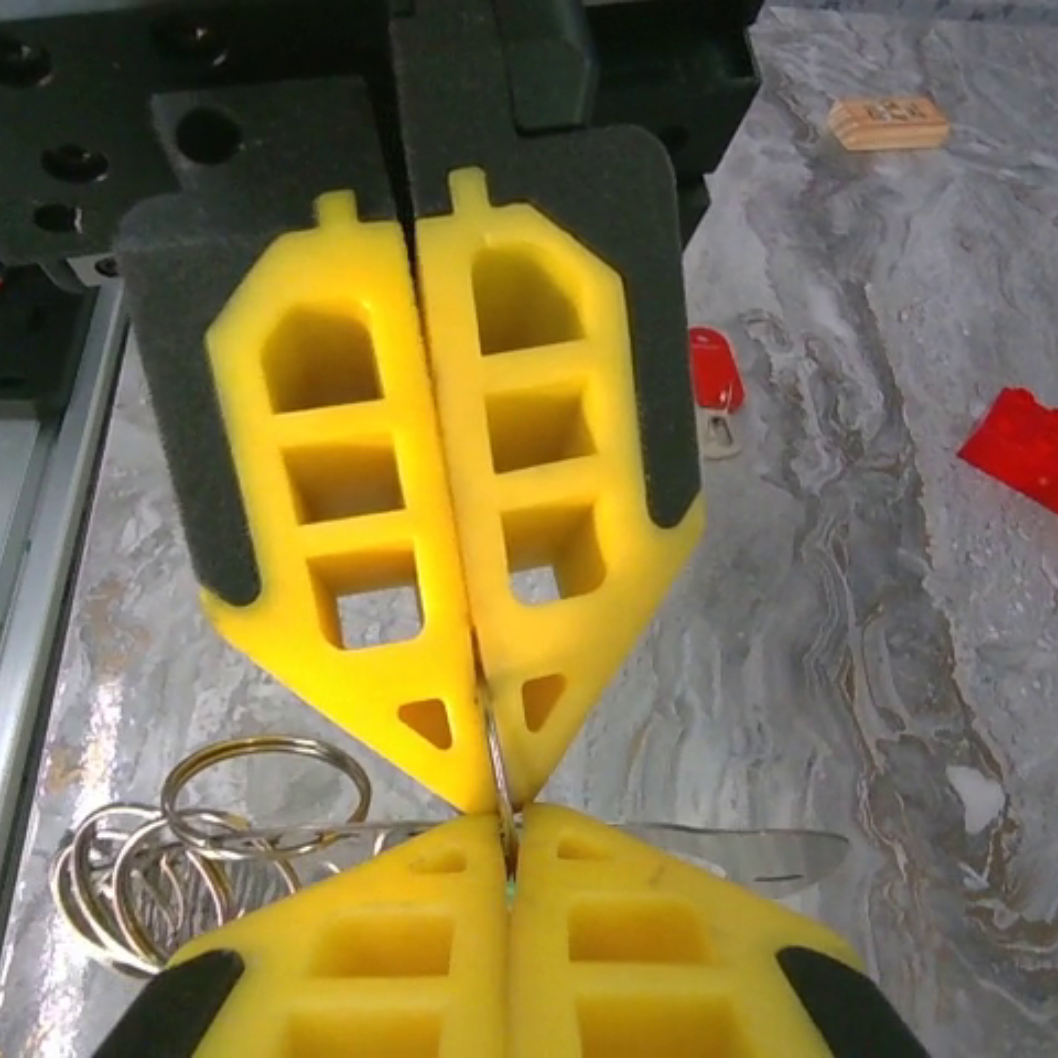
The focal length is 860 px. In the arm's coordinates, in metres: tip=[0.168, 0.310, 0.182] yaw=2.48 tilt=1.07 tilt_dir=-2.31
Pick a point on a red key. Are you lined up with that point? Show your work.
Red key: at (717, 375)
Spot straight below the gripper: (422, 1029)
Error right in the image ≈ 0.113 m
Error up in the image ≈ 0.242 m
Image right, in the arm's axes = (cos(yaw), sin(yaw)) = (cos(2.48), sin(2.48)) = (-0.789, 0.614)
Image up, in the arm's axes = (-sin(yaw), cos(yaw)) = (-0.614, -0.789)
Move = error right · image right + error up · image up = 0.113 · (-0.789, 0.614) + 0.242 · (-0.614, -0.789) = (-0.238, -0.122) m
Target = tip + move = (0.168, 0.310) + (-0.238, -0.122) = (-0.070, 0.188) m
Distance to move = √((-0.238)² + (-0.122)²) = 0.267 m
Lined up (within 0.02 m)? 0.267 ≥ 0.02, so no
